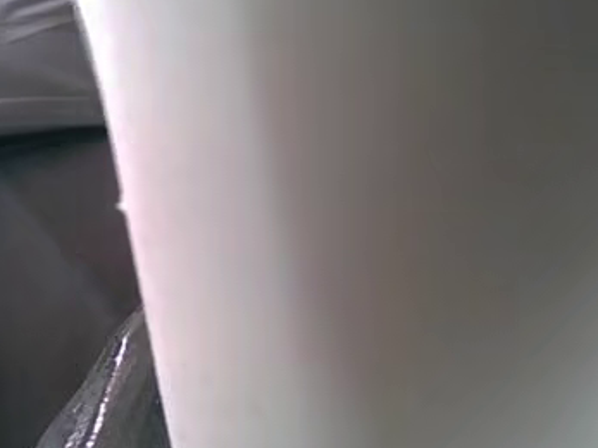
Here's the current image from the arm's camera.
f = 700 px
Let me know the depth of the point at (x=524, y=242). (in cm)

Roughly 5.0 centimeters.

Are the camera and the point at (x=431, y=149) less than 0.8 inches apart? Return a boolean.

False

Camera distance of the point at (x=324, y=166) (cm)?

Roughly 4.9 centimeters.

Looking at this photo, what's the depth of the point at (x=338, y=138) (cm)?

Roughly 4.8 centimeters.

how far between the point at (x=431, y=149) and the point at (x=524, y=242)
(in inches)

Roughly 0.4 inches.

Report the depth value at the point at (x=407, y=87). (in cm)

Roughly 4.6 centimeters.

